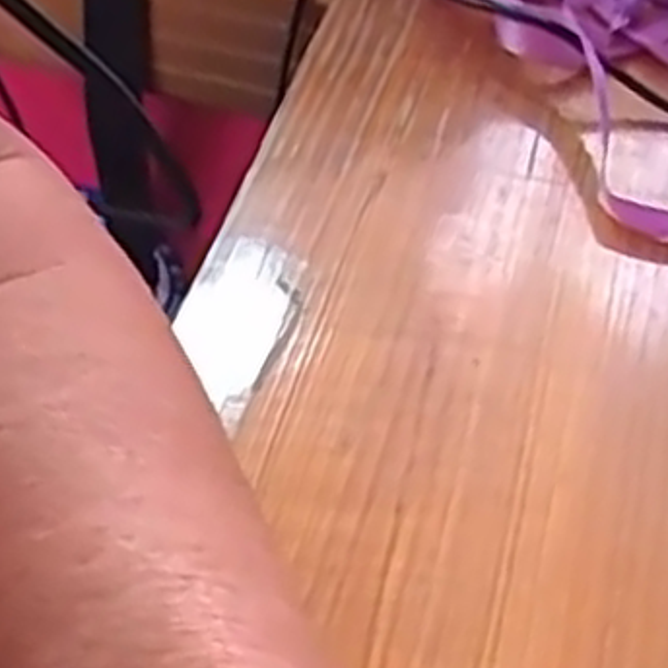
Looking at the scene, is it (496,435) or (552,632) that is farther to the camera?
(496,435)

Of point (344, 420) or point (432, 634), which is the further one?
point (344, 420)

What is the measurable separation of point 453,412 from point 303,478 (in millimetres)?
39

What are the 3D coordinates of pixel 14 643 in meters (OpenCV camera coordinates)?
(-0.050, 0.049, 0.204)

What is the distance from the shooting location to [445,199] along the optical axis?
0.37 meters

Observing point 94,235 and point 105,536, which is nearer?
point 105,536

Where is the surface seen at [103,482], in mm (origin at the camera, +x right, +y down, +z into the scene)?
(-38, 25, 220)

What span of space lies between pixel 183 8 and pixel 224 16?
17mm

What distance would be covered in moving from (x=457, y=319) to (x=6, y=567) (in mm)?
151

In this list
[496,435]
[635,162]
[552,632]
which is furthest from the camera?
[635,162]

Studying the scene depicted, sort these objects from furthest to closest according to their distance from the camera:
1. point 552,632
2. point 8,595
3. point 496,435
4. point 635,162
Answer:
1. point 635,162
2. point 496,435
3. point 552,632
4. point 8,595

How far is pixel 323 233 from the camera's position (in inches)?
14.40

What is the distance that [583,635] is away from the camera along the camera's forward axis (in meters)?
0.26

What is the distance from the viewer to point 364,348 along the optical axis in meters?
0.32

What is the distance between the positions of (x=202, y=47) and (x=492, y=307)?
10.01 inches

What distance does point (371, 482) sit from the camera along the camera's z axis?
11.47 inches

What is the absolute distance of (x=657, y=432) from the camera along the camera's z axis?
0.978 ft

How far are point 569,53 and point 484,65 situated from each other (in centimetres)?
3.2

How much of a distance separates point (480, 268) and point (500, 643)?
0.388 ft

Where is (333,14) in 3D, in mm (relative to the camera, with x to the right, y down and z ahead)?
(1, -108, 456)

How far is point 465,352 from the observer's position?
0.32 m

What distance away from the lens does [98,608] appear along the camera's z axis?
20.0 centimetres

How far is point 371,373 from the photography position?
0.32 metres
